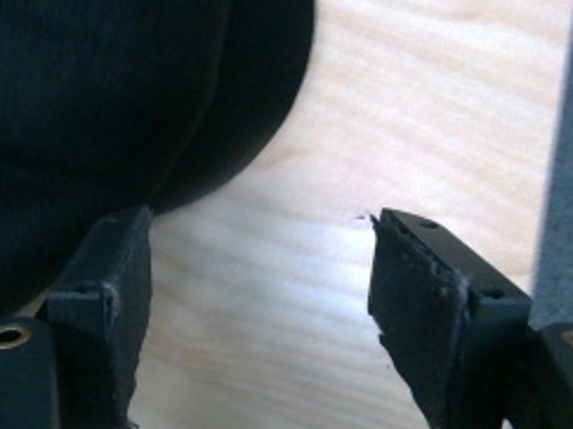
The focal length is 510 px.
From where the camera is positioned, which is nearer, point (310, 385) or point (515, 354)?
point (515, 354)

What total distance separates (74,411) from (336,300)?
0.354ft

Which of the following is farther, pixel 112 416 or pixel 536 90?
pixel 536 90

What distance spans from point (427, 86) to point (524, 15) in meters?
0.065

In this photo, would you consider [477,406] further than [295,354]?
No

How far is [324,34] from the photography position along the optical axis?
0.683ft

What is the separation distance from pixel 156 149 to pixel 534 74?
0.162 m

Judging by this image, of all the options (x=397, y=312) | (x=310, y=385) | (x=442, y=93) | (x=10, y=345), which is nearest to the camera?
(x=10, y=345)

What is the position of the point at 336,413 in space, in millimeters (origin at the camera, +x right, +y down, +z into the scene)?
(14, 60, 156)

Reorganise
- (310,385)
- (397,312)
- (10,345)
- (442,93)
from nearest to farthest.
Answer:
(10,345)
(397,312)
(310,385)
(442,93)

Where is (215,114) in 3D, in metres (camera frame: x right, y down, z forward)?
(-0.025, -0.034, 0.175)

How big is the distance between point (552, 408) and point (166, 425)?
0.354ft

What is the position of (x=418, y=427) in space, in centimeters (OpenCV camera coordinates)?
(3.9, 6.5, 16.1)

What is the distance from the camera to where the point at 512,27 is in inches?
9.18

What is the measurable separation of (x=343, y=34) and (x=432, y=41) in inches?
1.48

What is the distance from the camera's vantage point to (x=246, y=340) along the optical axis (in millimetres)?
157

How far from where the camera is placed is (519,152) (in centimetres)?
20.9

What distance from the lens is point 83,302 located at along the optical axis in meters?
0.068

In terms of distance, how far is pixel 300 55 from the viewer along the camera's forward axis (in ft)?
0.650

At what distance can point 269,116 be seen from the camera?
185 millimetres

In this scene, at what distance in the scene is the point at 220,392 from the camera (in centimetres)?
14.9

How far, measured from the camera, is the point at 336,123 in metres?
0.193

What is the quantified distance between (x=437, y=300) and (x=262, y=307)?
0.086 meters
